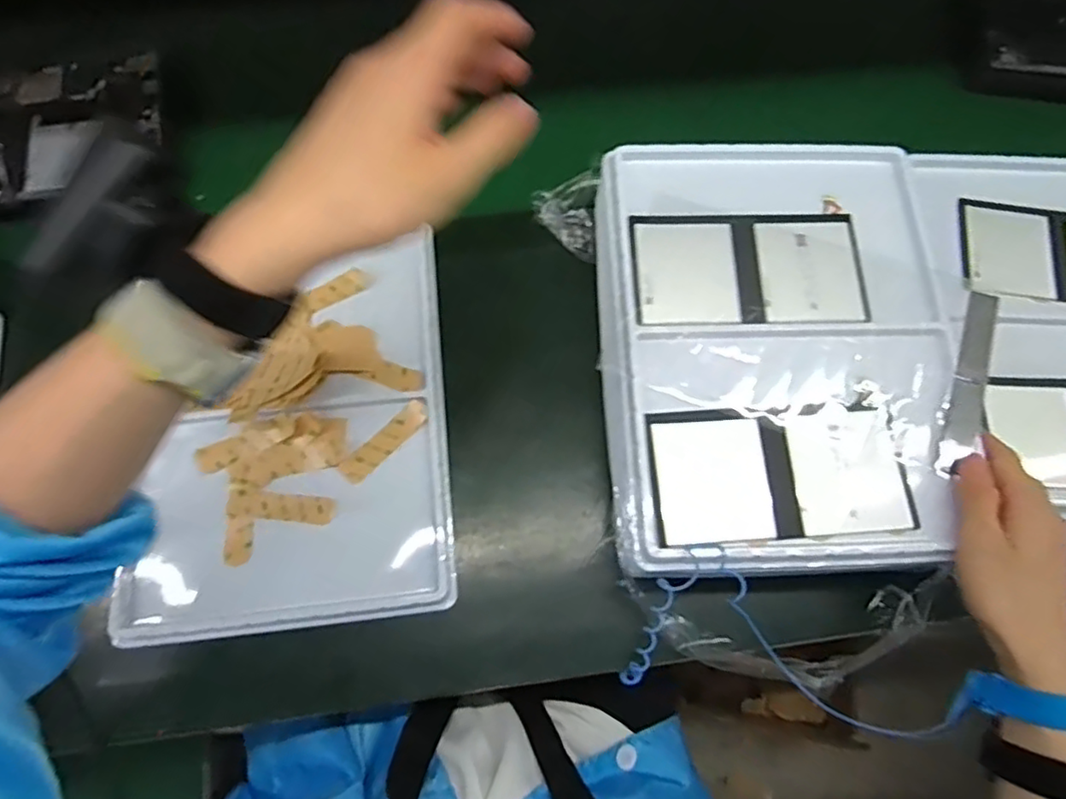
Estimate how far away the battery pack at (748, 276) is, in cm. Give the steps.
Endpoints: (633, 270), (860, 267)
Physical size ≈ 17.2 cm
Apparent size = sqrt((860 - 633)^2 + (270 - 267)^2) = 227 px
Focal length ≈ 640 px
Distance = focal length * physical size / apparent size = 640 * 17.2 / 227 = 48.5 cm
